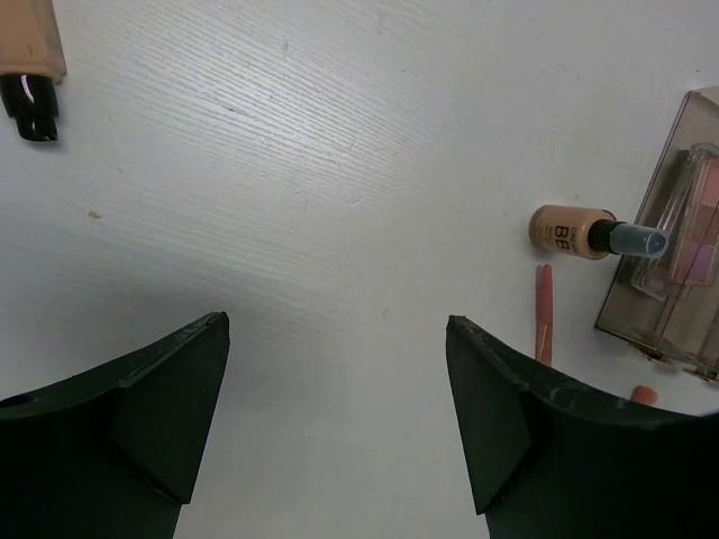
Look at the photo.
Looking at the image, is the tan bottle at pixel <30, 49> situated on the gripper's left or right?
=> Left
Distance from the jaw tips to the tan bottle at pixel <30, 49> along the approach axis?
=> Approx. 5.2 inches
